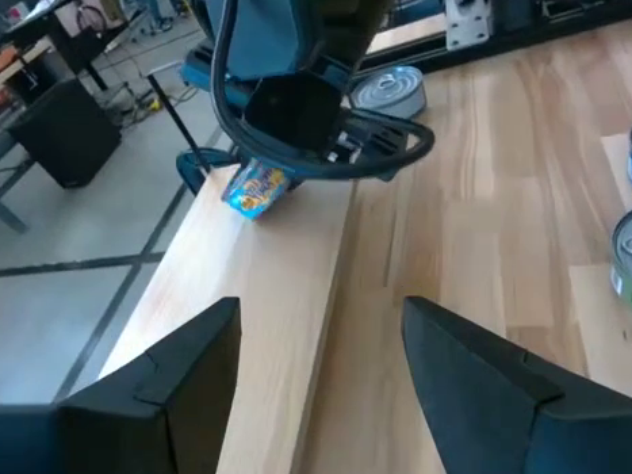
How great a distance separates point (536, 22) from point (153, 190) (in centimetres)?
249.2

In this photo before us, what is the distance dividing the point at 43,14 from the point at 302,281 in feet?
14.403

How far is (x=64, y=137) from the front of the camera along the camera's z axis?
313.3 centimetres

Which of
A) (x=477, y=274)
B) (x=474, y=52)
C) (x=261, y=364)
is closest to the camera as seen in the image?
(x=261, y=364)

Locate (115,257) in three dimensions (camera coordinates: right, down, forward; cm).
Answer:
(-107.4, 11.3, 227.4)

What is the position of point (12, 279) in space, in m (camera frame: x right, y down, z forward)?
(-1.857, 0.262, 2.543)

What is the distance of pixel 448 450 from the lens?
0.084 m

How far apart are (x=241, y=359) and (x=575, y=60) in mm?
477

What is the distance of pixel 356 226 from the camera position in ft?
1.448

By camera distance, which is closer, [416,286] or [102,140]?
[416,286]

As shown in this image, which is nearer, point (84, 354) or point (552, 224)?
point (552, 224)

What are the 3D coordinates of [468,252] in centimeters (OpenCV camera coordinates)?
(12.5, 1.3, 36.9)

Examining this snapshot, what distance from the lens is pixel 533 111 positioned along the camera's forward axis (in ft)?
1.522

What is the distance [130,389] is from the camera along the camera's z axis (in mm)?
59

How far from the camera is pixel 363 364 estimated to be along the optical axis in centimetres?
33.2

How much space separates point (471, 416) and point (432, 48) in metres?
0.640

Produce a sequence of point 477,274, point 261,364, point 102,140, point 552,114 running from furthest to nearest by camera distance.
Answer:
point 102,140 → point 552,114 → point 477,274 → point 261,364

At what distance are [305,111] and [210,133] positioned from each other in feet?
9.197

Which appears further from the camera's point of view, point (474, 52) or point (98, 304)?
point (98, 304)

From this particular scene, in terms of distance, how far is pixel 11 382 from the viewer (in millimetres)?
1842

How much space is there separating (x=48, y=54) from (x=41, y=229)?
5.650 ft

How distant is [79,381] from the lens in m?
1.693

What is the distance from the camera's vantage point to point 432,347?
9.0cm
